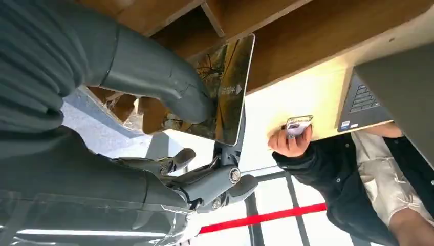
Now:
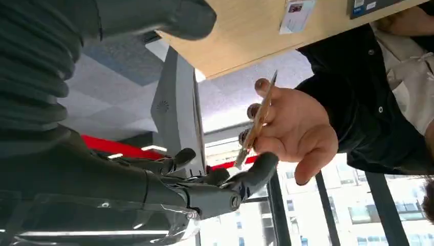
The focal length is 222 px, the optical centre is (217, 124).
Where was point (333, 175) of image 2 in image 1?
[317, 230]
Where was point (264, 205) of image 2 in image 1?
out of view
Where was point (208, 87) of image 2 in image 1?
hidden
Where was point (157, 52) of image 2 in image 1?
hidden
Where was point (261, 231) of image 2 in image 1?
out of view
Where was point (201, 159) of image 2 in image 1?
hidden
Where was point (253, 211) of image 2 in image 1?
out of view
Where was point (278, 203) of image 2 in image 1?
out of view
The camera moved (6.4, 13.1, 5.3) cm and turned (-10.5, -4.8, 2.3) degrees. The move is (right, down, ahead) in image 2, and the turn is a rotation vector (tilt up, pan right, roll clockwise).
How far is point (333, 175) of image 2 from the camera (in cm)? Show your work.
Match in image 1: (317, 230)
Lens distortion: small
Corrected for the turn = (317, 230) rotated by (10.5, 4.8, -2.3) degrees = (336, 183)
Disparity in y = 183 - 175 = 8 px, too small to triangulate
Depth ≈ 284.9 cm
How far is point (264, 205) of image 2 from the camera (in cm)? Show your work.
Match in image 1: out of view, so can't triangulate
Depth ≈ 313.0 cm
